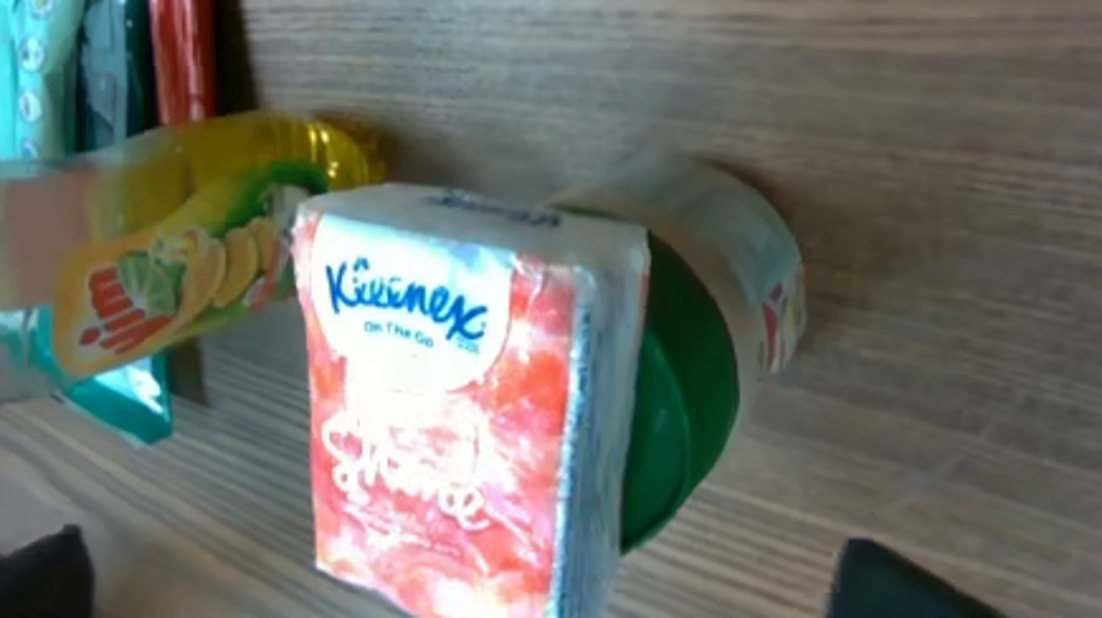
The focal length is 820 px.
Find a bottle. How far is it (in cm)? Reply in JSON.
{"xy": [44, 269], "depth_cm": 18.5}
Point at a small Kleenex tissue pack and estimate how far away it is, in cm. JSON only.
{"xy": [472, 295], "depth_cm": 11.9}
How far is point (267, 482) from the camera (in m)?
0.353
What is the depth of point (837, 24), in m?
0.179
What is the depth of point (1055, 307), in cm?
17.1
